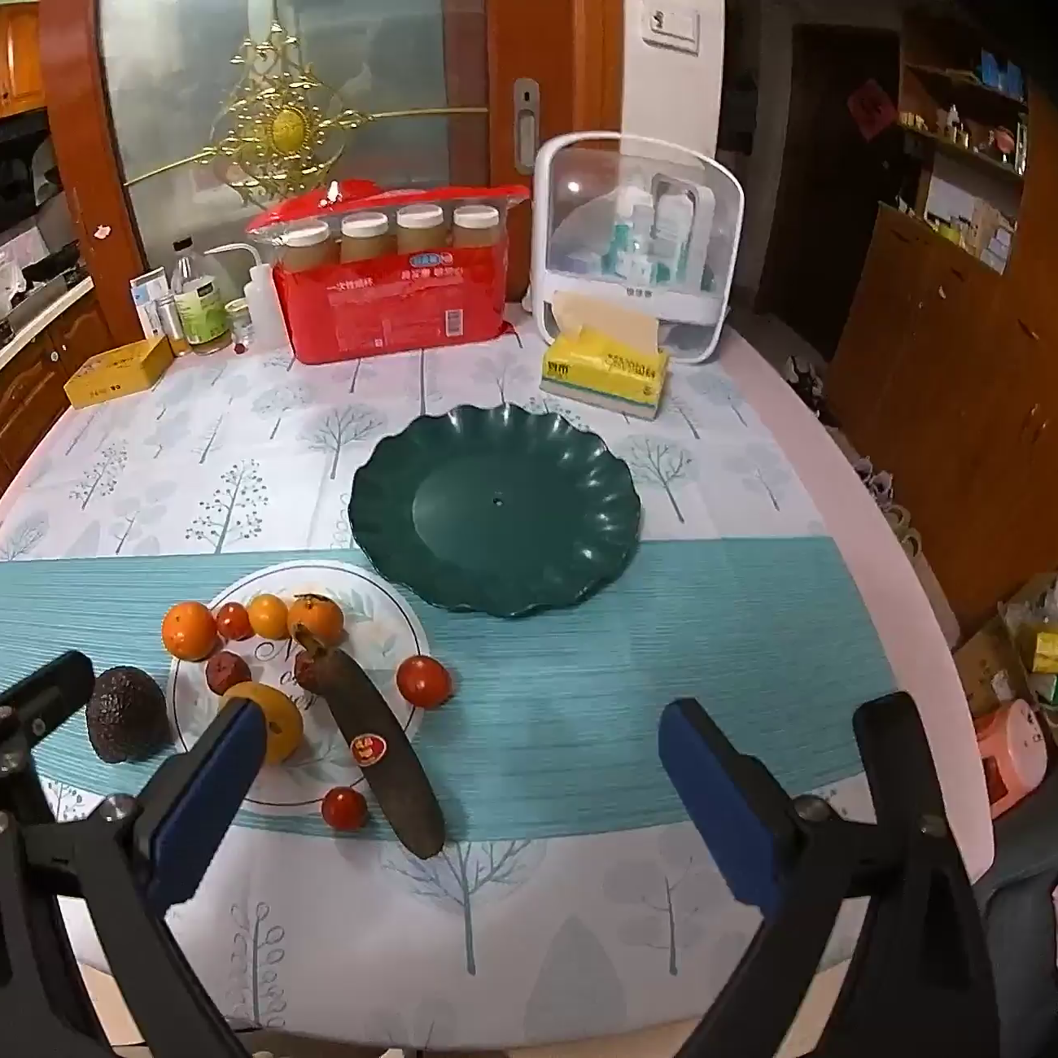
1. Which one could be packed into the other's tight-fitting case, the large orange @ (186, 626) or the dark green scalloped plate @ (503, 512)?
the large orange
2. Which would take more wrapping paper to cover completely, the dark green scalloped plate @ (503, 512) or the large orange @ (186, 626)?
the dark green scalloped plate
